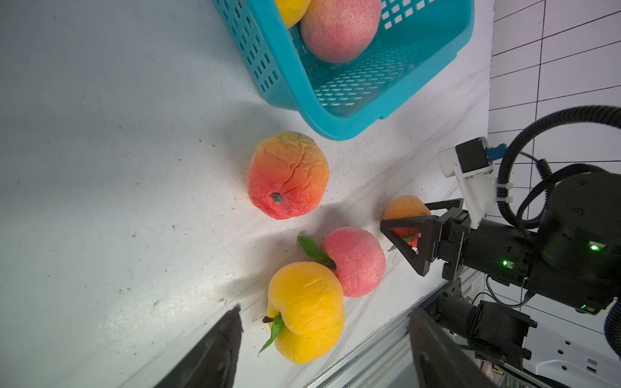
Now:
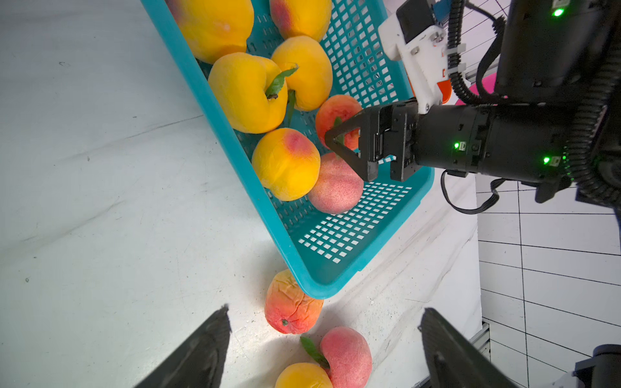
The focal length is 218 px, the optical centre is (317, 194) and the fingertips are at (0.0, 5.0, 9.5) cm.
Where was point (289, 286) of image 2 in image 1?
[280, 146]
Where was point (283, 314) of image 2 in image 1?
[274, 182]
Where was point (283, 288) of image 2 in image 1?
[271, 149]
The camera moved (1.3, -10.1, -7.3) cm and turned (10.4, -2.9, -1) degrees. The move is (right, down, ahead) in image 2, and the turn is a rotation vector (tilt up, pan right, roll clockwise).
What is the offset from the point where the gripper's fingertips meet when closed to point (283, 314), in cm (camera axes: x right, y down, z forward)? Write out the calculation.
Match in image 1: (274, 182)
Lens distortion: small, but non-square pixels can throw off triangulation
Depth by eye ≈ 23.4 cm
Right of the camera ≈ -3.7 cm
Down from the camera ≈ 12.2 cm
Offset = (right, down, depth) - fingertips = (-3.7, 12.2, 23.4) - (0.0, 5.0, 9.5) = (-3.7, 7.2, 13.9) cm
Between the fingers? no
